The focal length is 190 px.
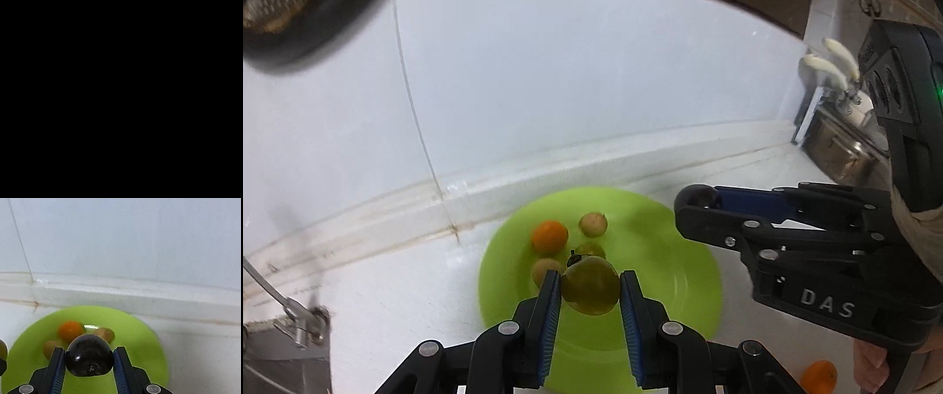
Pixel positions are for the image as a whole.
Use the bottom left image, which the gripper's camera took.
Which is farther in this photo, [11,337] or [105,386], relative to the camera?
[11,337]

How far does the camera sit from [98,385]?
0.227m

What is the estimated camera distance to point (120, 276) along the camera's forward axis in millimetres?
297

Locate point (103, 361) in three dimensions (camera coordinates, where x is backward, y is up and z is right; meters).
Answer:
(-0.109, -0.038, -0.009)

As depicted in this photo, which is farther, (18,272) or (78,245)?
(18,272)

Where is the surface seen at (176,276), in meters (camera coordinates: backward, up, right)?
(-0.281, 0.030, 0.084)

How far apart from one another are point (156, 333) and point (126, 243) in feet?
0.468

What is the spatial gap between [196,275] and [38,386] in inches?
10.29

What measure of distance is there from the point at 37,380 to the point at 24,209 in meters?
0.249

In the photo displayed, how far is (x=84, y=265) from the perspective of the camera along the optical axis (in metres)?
0.292

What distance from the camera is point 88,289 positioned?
310 millimetres

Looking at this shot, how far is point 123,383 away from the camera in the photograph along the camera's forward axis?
0.084m

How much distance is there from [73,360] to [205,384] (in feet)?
0.683

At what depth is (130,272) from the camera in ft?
0.952

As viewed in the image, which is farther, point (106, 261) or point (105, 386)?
point (106, 261)

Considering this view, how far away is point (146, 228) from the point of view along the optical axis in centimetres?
24.1

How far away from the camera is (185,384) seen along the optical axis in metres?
0.232

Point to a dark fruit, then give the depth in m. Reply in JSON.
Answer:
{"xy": [90, 358], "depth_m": 0.107}
